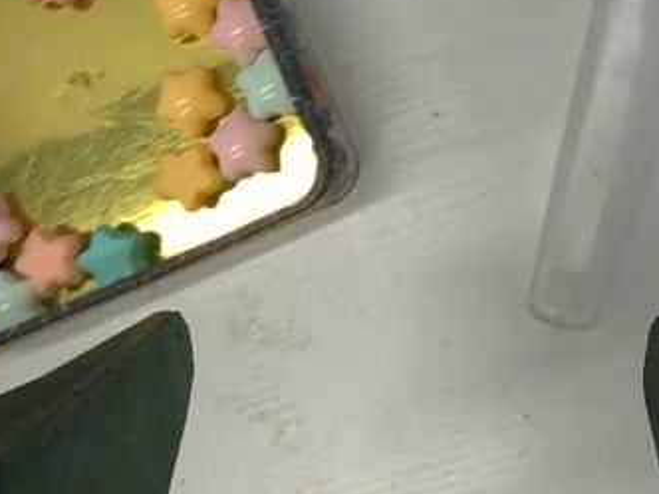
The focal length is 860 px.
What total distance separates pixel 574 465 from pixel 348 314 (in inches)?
3.69

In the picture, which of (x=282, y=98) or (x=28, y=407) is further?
(x=282, y=98)

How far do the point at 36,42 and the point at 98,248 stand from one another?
80 mm

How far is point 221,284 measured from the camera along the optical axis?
31.4 cm

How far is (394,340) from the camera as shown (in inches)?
11.85

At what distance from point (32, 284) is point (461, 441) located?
0.519 feet

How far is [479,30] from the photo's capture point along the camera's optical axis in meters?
0.288

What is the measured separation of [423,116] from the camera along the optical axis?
0.294 m

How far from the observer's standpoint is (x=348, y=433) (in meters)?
0.307

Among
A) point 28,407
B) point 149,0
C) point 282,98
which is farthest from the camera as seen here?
point 149,0

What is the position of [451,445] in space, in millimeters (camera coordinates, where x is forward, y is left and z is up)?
(299, -43, -69)

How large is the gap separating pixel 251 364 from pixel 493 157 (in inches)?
4.43

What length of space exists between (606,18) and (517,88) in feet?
0.123

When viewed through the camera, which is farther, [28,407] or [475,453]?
[475,453]

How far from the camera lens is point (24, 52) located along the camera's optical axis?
12.63 inches

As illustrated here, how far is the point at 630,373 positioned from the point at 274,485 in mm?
131

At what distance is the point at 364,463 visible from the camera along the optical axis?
306 mm

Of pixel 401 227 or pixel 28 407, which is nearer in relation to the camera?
pixel 28 407

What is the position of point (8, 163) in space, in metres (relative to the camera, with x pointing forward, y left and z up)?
(0.324, 0.114, 0.030)

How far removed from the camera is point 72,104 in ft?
1.042

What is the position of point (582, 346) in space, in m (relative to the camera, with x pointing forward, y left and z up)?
(0.286, -0.086, -0.034)

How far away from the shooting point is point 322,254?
0.305 meters

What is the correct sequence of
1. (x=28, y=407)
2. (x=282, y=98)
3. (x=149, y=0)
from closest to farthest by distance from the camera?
(x=28, y=407), (x=282, y=98), (x=149, y=0)
